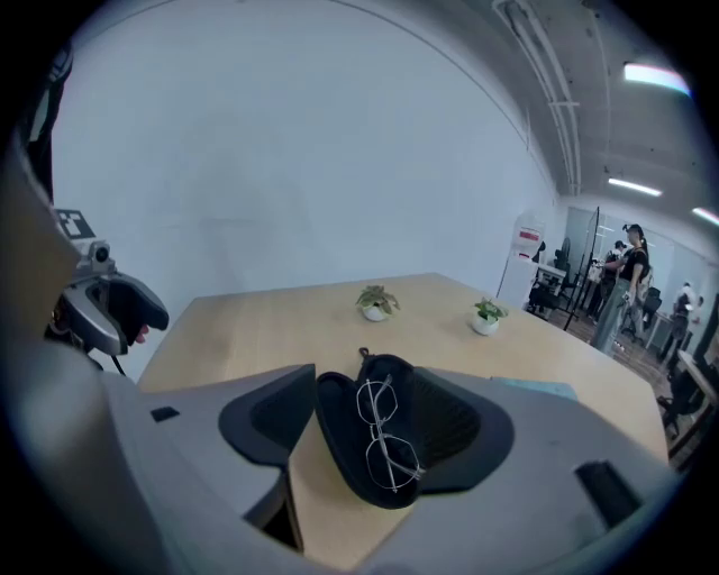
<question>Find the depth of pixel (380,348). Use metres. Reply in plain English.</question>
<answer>Looking through the camera, pixel (380,348) is about 0.309 metres away.</answer>
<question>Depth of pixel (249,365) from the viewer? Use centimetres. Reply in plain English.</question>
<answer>Along the camera's viewing axis, pixel (249,365) is 23.7 centimetres out.</answer>
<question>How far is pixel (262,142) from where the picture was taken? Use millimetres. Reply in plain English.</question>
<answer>From the viewpoint of this photo, pixel (262,142) is 403 millimetres away.</answer>
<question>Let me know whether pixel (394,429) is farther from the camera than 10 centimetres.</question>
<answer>Yes.</answer>
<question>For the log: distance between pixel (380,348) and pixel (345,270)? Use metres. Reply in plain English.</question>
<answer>The 3D distance between pixel (380,348) and pixel (345,270) comes to 0.427 metres.</answer>
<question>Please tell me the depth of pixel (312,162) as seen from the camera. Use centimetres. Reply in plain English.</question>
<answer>Measured from the camera, pixel (312,162) is 49.7 centimetres away.</answer>
